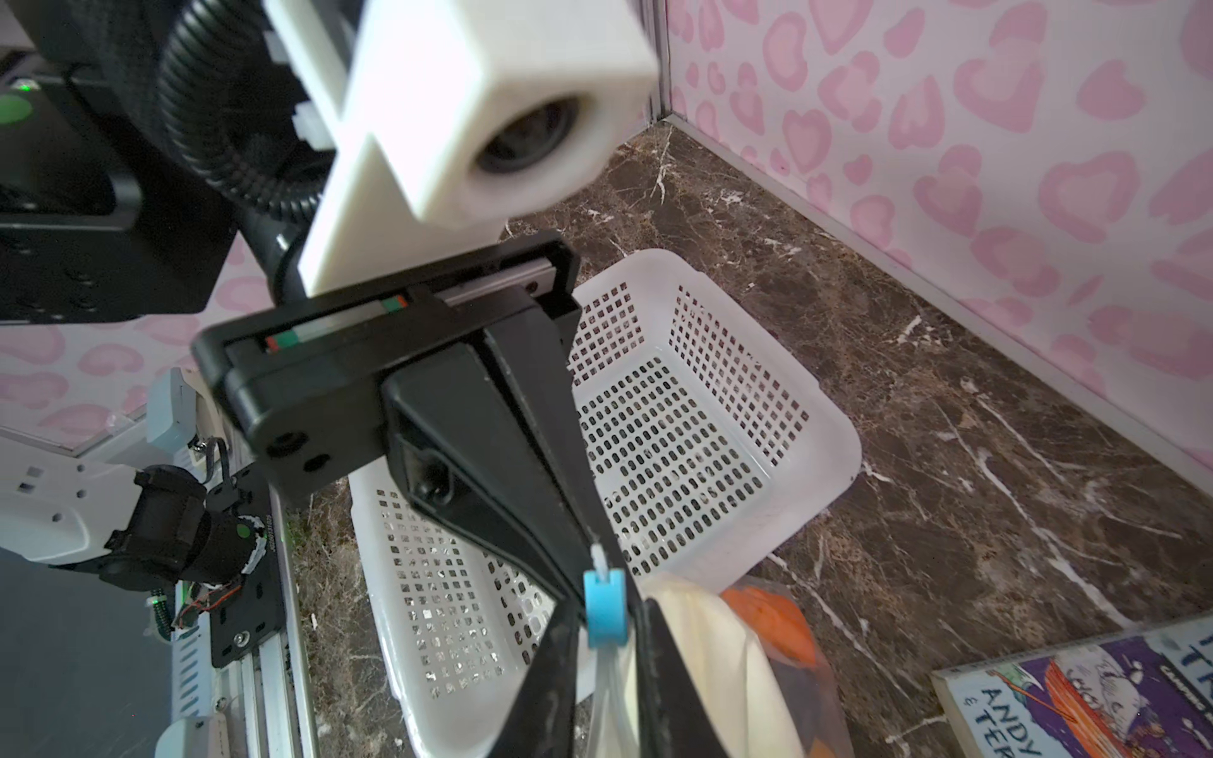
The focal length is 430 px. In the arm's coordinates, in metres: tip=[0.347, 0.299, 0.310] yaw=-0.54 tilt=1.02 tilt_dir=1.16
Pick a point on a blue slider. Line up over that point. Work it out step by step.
Blue slider: pixel (604, 613)
Where the gripper would land: (675, 645)
Gap right in the image ≈ 0.002 m
Gap up in the image ≈ 0.002 m
Image right, in the arm's axes = (cos(yaw), sin(yaw)) = (cos(-0.54), sin(-0.54)) = (0.858, -0.514)
Image up, in the arm's axes = (-sin(yaw), cos(yaw)) = (0.514, 0.858)
Move = gap right × image right + gap up × image up = 0.002 × (0.858, -0.514) + 0.002 × (0.514, 0.858) = (0.003, 0.001) m
Target = tip + move = (0.347, 0.299) + (0.003, 0.001) = (0.350, 0.300) m
Distance to move = √(0.003² + 0.001²) = 0.003 m
Already lined up (within 0.02 m)? 0.003 < 0.02, so yes
